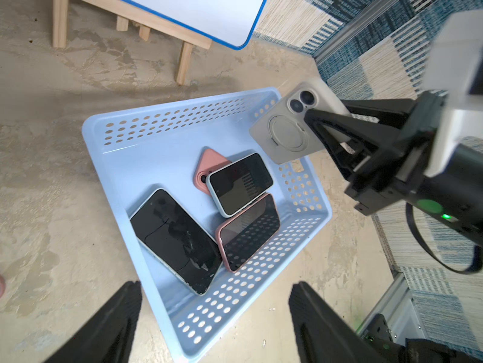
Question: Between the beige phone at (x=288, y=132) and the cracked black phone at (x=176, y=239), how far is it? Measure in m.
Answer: around 0.205 m

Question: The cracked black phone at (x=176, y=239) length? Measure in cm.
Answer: around 14.2 cm

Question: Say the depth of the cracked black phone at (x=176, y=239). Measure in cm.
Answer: around 28.6 cm

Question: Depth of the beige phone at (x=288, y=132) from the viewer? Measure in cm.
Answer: around 26.3 cm

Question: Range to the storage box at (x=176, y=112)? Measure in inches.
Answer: around 11.0 in

